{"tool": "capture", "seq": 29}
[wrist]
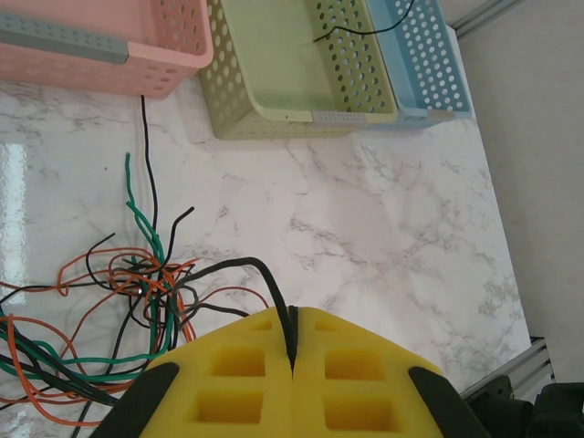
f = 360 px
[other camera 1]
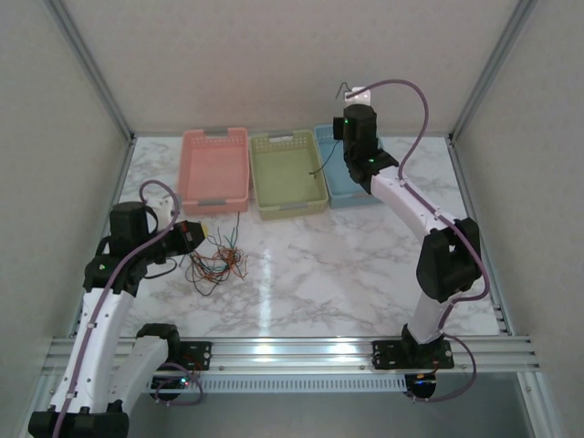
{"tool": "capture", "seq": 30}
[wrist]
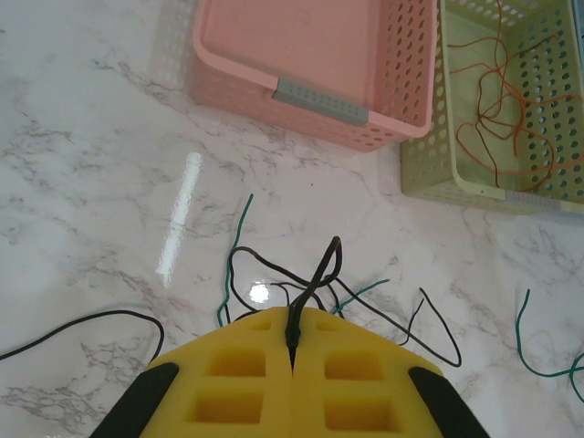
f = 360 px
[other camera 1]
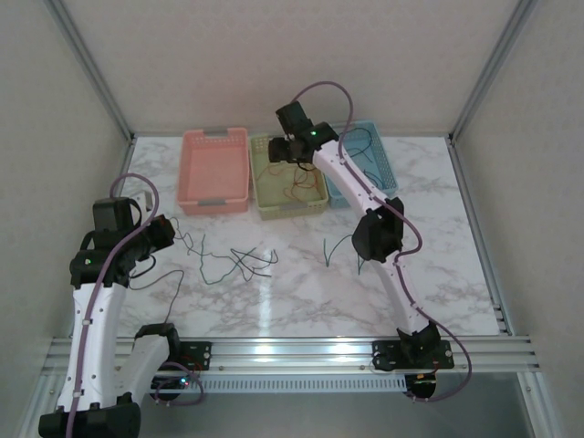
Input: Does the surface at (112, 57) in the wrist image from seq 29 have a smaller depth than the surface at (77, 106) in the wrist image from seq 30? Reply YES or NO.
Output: YES
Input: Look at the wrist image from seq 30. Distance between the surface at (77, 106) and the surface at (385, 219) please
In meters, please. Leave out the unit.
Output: 0.303
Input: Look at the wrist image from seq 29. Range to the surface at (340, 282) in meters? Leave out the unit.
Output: 0.417
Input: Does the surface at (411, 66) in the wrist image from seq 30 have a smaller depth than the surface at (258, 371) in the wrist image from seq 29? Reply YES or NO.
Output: NO
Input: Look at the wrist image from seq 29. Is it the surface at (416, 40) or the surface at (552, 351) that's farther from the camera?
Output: surface at (552, 351)
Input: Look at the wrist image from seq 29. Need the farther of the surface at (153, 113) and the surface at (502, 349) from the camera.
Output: surface at (502, 349)
